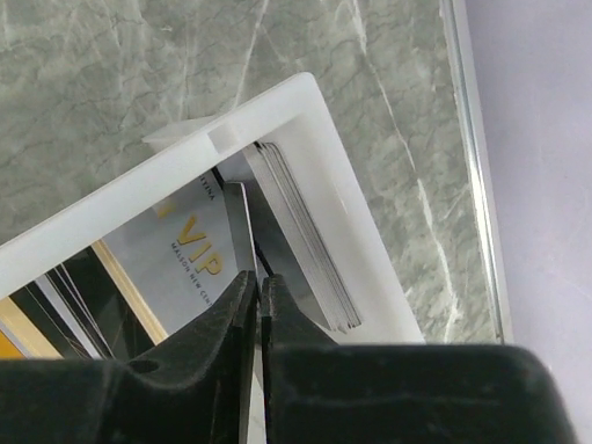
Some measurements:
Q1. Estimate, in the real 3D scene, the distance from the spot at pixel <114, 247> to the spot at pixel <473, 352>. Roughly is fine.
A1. 15 cm.

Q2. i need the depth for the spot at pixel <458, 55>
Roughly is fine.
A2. 27 cm.

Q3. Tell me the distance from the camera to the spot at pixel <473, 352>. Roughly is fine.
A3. 3 cm.

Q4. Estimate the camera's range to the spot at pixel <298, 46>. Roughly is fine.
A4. 22 cm.

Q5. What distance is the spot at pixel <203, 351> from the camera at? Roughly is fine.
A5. 8 cm.

